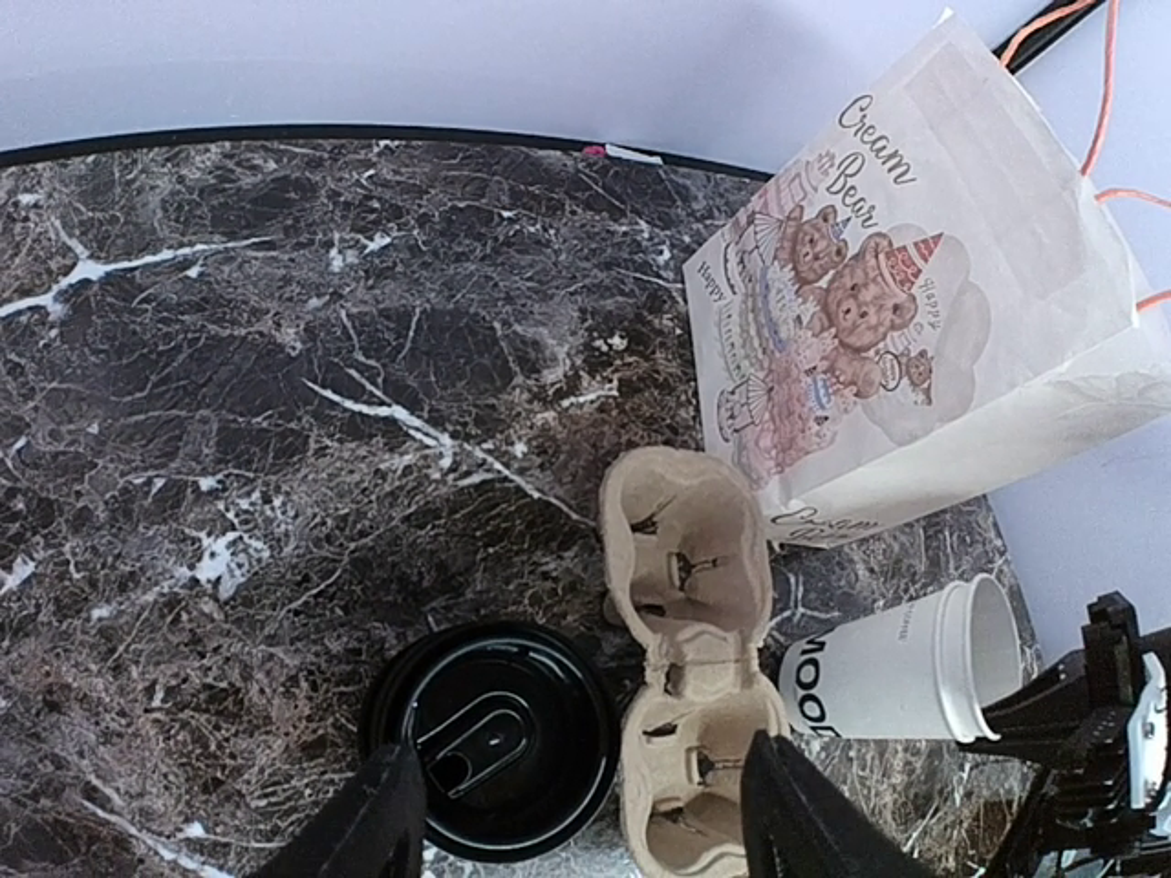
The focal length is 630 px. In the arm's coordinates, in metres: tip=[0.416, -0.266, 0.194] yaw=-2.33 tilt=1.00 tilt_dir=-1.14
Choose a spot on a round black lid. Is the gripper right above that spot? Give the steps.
Round black lid: at (502, 708)
Going straight down, the gripper lands at: (366, 747)
Gap right in the image ≈ 0.039 m
Gap up in the image ≈ 0.018 m
Image right, in the arm's axes = (cos(yaw), sin(yaw)) = (cos(-2.33), sin(-2.33)) = (-0.688, -0.725)
Image up, in the arm's axes = (-sin(yaw), cos(yaw)) = (0.725, -0.688)
Move = gap right × image right + gap up × image up = 0.039 × (-0.688, -0.725) + 0.018 × (0.725, -0.688) = (-0.014, -0.041) m
New position = tip + move = (0.416, -0.266) + (-0.014, -0.041) = (0.402, -0.307) m
Length of the move = √((-0.014)² + (-0.041)²) = 0.043 m
Lined up (within 0.02 m)? 0.043 ≥ 0.02, so no
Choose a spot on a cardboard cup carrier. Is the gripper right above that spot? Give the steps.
Cardboard cup carrier: at (688, 580)
Going straight down, the gripper lands at: (366, 747)
Gap right in the image ≈ 0.167 m
Gap up in the image ≈ 0.092 m
Image right, in the arm's axes = (cos(yaw), sin(yaw)) = (cos(-2.33), sin(-2.33)) = (-0.688, -0.725)
Image up, in the arm's axes = (-sin(yaw), cos(yaw)) = (0.725, -0.688)
Move = gap right × image right + gap up × image up = 0.167 × (-0.688, -0.725) + 0.092 × (0.725, -0.688) = (-0.048, -0.184) m
New position = tip + move = (0.416, -0.266) + (-0.048, -0.184) = (0.368, -0.450) m
Length of the move = √((-0.048)² + (-0.184)²) = 0.190 m
Lined up (within 0.02 m)? 0.190 ≥ 0.02, so no
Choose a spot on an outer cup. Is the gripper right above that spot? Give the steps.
Outer cup: at (904, 672)
Going straight down, the gripper lands at: (366, 747)
Gap right in the image ≈ 0.228 m
Gap up in the image ≈ 0.025 m
Image right, in the arm's axes = (cos(yaw), sin(yaw)) = (cos(-2.33), sin(-2.33)) = (-0.688, -0.725)
Image up, in the arm's axes = (-sin(yaw), cos(yaw)) = (0.725, -0.688)
Move = gap right × image right + gap up × image up = 0.228 × (-0.688, -0.725) + 0.025 × (0.725, -0.688) = (-0.139, -0.182) m
New position = tip + move = (0.416, -0.266) + (-0.139, -0.182) = (0.277, -0.448) m
Length of the move = √((-0.139)² + (-0.182)²) = 0.229 m
Lined up (within 0.02 m)? 0.229 ≥ 0.02, so no
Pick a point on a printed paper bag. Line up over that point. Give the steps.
Printed paper bag: at (917, 328)
Going straight down, the gripper lands at: (366, 747)
Gap right in the image ≈ 0.188 m
Gap up in the image ≈ 0.170 m
Image right, in the arm's axes = (cos(yaw), sin(yaw)) = (cos(-2.33), sin(-2.33)) = (-0.688, -0.725)
Image up, in the arm's axes = (-sin(yaw), cos(yaw)) = (0.725, -0.688)
Move = gap right × image right + gap up × image up = 0.188 × (-0.688, -0.725) + 0.170 × (0.725, -0.688) = (-0.006, -0.253) m
New position = tip + move = (0.416, -0.266) + (-0.006, -0.253) = (0.410, -0.519) m
Length of the move = √((-0.006)² + (-0.253)²) = 0.253 m
Lined up already (within 0.02 m)? 0.253 ≥ 0.02, so no
